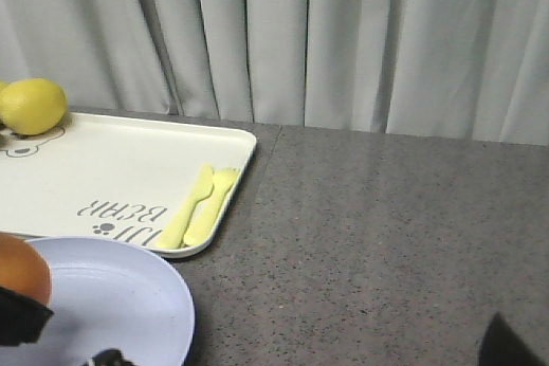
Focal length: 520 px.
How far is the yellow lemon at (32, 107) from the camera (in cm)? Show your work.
Physical size ~ 6.7 cm
Opposite edges: (32, 78), (32, 134)
Size in pixels = 134 - 78 = 56 px
Depth = focal length * physical size / size in pixels = 520 * 6.7 / 56 = 62.2 cm
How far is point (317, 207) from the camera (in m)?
0.549
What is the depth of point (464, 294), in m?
0.444
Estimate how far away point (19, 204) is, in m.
0.531
